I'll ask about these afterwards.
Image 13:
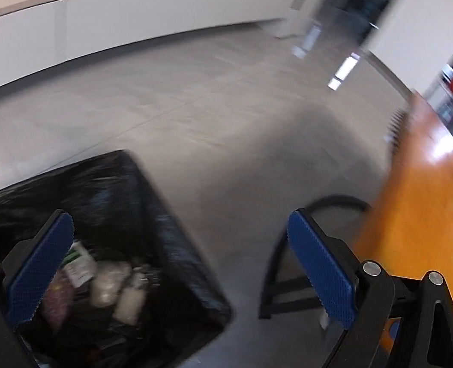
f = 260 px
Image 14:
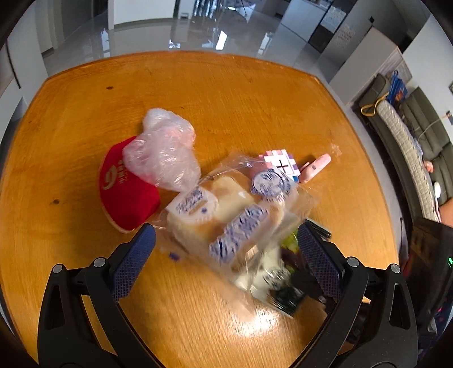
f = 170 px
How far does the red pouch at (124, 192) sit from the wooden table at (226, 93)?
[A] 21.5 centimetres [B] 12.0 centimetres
[A]
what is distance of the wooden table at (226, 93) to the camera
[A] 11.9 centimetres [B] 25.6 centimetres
[B]
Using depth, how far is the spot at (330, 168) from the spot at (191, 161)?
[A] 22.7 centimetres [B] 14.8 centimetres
[A]
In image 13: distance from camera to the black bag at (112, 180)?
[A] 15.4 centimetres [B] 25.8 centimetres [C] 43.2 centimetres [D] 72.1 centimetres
[C]
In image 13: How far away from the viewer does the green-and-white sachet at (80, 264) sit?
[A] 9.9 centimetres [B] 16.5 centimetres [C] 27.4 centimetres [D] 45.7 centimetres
[D]
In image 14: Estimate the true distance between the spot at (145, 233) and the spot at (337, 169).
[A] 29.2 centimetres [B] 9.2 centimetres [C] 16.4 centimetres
[A]
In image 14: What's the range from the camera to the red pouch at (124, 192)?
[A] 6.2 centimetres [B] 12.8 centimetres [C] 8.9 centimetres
[B]
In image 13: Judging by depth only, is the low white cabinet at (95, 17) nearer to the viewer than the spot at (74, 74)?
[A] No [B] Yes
[B]
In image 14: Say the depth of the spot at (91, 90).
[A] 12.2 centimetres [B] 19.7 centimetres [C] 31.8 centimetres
[B]
